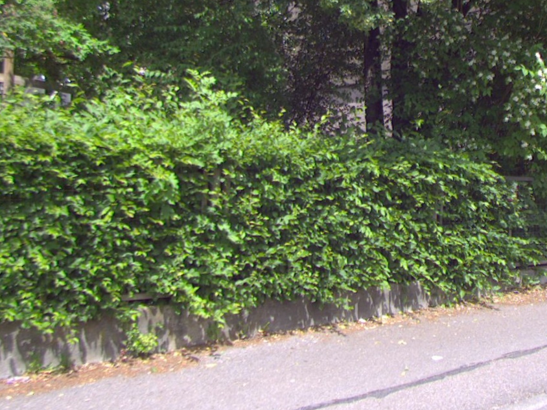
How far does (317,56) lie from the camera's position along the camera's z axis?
11.6m

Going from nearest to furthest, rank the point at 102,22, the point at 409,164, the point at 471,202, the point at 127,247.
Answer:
the point at 127,247, the point at 409,164, the point at 471,202, the point at 102,22

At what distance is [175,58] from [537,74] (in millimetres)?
3764

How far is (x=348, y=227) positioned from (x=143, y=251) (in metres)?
1.71

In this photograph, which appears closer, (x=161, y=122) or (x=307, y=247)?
(x=161, y=122)

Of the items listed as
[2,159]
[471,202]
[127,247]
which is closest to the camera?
[2,159]

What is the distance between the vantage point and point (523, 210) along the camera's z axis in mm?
6551

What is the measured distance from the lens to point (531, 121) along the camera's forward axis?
623 centimetres

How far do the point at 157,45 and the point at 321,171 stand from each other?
300 cm

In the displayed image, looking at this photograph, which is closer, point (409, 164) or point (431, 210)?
point (409, 164)

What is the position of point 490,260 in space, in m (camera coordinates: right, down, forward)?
(2.17, 0.54, 6.27)

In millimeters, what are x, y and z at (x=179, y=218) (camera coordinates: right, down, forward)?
(-653, 88, 4686)

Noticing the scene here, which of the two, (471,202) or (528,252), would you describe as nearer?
(471,202)

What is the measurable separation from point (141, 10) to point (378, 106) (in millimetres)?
3458

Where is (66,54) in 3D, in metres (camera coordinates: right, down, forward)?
(-2.57, -1.82, 8.26)

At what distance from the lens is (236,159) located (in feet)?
15.6

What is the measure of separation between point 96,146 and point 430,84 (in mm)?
4229

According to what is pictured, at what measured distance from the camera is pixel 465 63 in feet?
22.6

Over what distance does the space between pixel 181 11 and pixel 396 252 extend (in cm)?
359

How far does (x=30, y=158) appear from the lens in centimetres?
406

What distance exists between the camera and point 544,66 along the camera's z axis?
6.37 meters

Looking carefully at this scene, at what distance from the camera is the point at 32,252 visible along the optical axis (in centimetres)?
404

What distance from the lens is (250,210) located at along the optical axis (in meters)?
4.93
